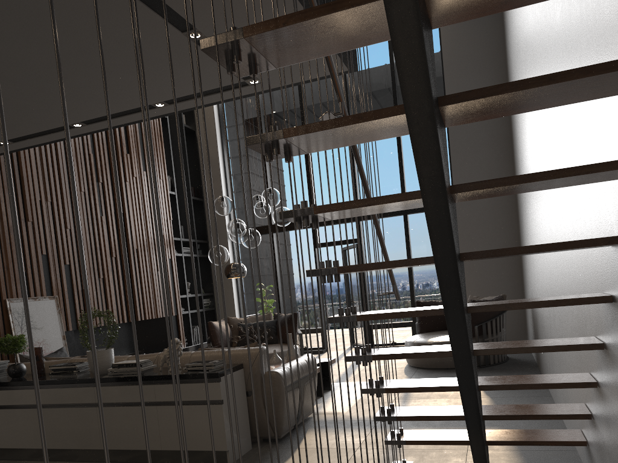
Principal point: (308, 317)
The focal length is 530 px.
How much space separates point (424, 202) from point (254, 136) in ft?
1.95

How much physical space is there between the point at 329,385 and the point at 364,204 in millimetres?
4558

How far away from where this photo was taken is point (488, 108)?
5.26 ft

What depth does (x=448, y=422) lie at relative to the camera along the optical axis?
446cm

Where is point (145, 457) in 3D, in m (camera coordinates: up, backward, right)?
(-1.11, -4.17, -1.29)

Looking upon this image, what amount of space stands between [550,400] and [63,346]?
5.27 metres

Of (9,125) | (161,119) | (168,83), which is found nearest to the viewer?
(168,83)

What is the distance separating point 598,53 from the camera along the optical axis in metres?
2.01

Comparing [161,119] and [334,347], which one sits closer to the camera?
[161,119]

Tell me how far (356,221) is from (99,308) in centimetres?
538

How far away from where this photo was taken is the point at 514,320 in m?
8.69

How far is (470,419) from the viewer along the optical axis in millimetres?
2692

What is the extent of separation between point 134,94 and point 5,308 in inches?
135

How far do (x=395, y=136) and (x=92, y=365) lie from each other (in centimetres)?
344

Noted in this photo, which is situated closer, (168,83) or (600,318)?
(600,318)

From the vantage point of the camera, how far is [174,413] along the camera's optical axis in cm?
402

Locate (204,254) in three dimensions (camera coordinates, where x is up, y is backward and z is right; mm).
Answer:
(1238, -10420, -2066)

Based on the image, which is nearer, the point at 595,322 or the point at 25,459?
the point at 595,322

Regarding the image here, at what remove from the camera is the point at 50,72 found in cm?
307

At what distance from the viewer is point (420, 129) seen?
1450mm

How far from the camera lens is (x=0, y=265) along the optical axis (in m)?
5.77

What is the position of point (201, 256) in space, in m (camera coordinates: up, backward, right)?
(1.17, -10.10, -2.06)

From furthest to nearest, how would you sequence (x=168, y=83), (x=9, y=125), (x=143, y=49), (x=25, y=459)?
(x=25, y=459), (x=9, y=125), (x=168, y=83), (x=143, y=49)
